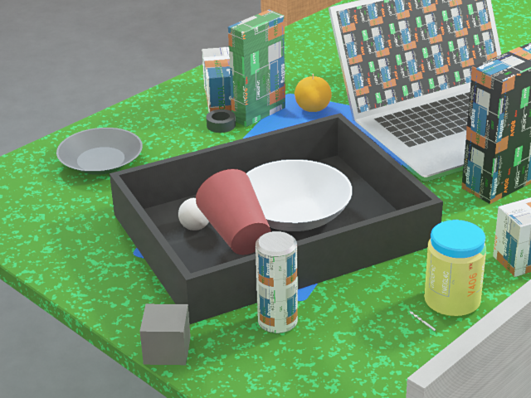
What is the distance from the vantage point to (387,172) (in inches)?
67.77

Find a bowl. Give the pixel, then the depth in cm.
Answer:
(299, 193), 175.7 cm

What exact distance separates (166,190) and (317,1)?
153.3 cm

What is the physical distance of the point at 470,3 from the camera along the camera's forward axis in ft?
6.650

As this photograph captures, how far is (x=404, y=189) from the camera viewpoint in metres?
1.684

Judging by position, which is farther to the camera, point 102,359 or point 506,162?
point 102,359

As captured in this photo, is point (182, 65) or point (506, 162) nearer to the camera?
point (506, 162)

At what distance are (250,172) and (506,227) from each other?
16.00 inches

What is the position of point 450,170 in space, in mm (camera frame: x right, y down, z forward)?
(297, -46, 1806)

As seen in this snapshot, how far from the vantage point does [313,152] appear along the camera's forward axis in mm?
1839

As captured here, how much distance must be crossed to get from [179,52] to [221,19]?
29.1 centimetres

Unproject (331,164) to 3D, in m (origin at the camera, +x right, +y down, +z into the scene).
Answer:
(0.108, -0.057, 1.841)

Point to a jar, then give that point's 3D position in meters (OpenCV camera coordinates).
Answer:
(455, 268), at (0.247, 0.090, 1.461)

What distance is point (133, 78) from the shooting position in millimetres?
3558

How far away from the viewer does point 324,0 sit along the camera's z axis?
3169mm

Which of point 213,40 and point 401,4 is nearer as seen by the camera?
point 401,4

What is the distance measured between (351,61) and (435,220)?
1.394 ft

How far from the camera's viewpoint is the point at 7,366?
242.2cm

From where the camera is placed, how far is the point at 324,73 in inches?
83.70
